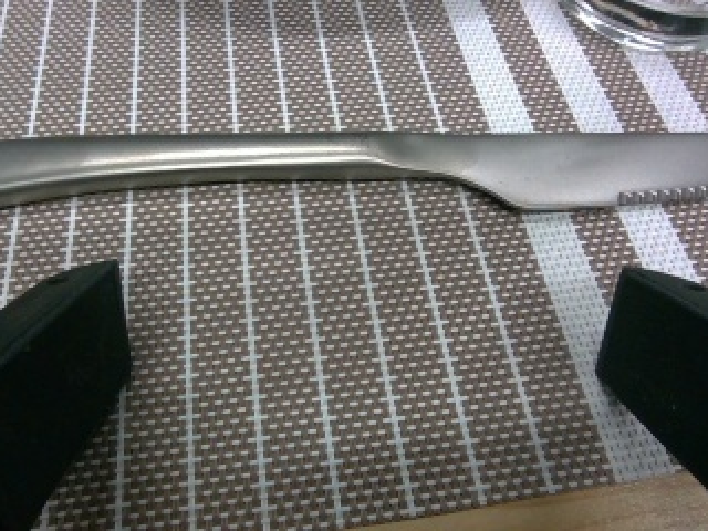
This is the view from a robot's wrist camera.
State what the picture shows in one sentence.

The picture shows a silver-colored knife lying on a striped woven mat, with a black gripper finger on either side of the view.

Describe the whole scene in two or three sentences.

A metal knife with a partly serrated blade lies across a brown and white woven mat with pale stripes. Two black gripper fingers reach in from the left and right edges, and part of a clear, shiny object shows at the top right. A strip of light wood is visible along the bottom.

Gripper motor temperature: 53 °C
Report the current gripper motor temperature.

53 °C

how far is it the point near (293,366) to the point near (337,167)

approx. 4.6 centimetres

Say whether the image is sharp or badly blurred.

Fairly sharp, slightly grainy

